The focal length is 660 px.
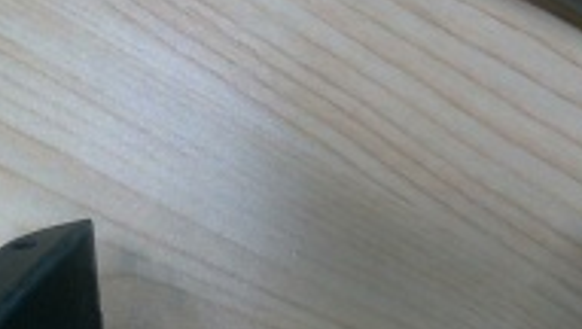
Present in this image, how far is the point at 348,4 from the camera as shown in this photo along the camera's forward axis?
140mm

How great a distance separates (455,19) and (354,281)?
0.06m

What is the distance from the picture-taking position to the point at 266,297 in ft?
0.34

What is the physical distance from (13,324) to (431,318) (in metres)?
0.06

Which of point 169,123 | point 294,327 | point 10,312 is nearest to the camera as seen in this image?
point 10,312

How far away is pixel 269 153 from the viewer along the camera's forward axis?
0.392 feet

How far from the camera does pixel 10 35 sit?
136mm

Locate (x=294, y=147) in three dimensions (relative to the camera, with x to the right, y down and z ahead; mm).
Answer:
(1, -3, 120)

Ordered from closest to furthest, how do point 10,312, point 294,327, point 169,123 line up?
point 10,312
point 294,327
point 169,123

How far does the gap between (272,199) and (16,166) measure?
0.152 feet

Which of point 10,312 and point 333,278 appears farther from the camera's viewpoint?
point 333,278

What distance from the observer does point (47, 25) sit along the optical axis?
0.450 feet

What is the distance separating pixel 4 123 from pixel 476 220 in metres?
0.09

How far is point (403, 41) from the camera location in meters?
0.13

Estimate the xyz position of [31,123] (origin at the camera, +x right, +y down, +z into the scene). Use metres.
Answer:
(-0.048, -0.007, 0.124)

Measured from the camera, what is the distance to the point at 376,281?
0.10m

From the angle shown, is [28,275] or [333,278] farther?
[333,278]

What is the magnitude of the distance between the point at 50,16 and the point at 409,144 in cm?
7.7

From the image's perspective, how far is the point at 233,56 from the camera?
132mm

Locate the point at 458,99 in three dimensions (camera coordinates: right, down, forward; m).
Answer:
(0.031, -0.012, 0.126)

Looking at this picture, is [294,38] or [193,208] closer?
[193,208]

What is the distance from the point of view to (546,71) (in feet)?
0.42
